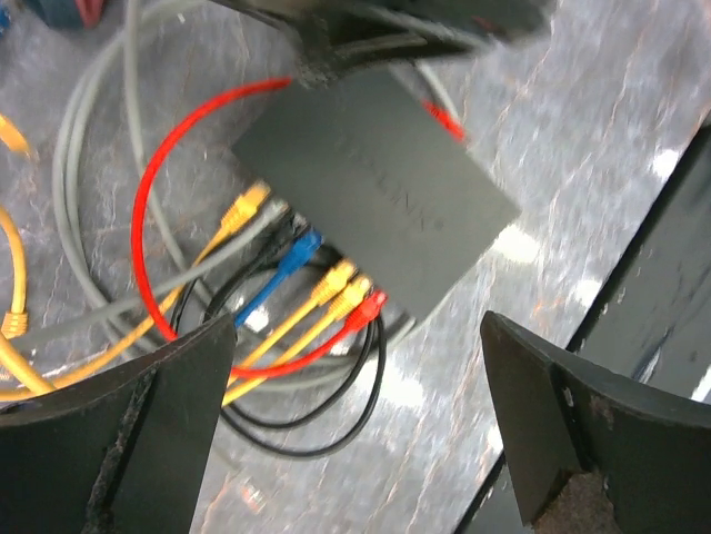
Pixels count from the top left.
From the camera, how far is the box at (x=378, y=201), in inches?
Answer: 10.7in
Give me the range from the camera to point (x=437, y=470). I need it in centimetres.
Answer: 33.9cm
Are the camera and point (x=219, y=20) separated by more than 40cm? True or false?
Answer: false
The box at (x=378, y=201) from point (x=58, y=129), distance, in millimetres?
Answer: 202mm
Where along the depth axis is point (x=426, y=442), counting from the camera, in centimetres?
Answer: 33.4cm
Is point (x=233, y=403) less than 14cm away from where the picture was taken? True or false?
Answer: false
